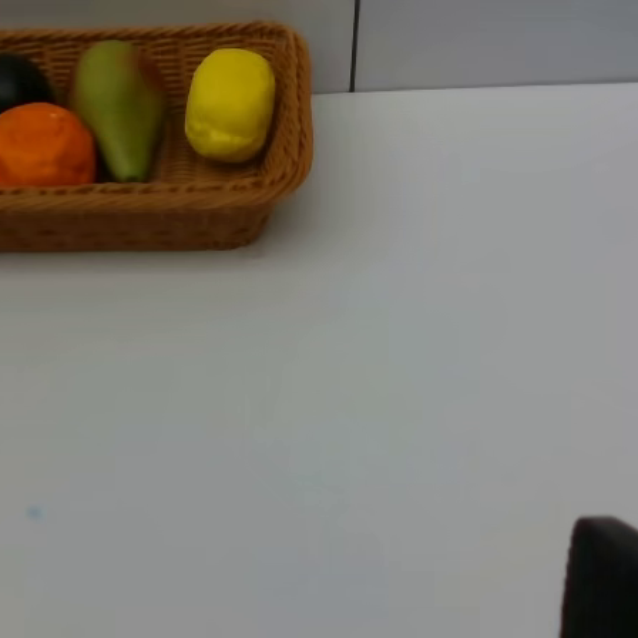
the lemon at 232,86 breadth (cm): 5.6
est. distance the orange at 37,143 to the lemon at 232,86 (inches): 5.2
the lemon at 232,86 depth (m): 0.558
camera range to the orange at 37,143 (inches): 21.2
